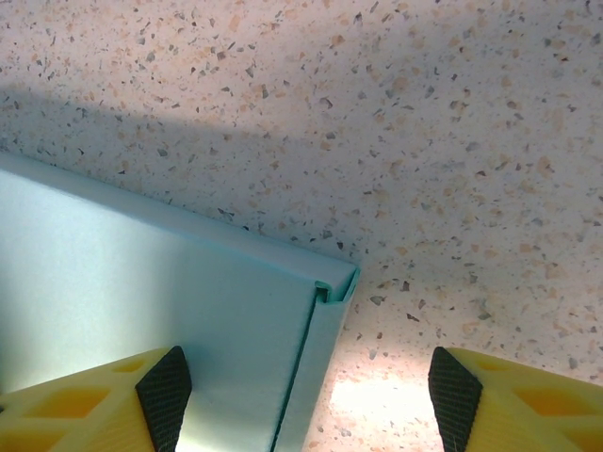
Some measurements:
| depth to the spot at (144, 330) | 9.9cm. |
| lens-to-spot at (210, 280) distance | 9.2cm. |
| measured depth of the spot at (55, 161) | 15.2cm. |
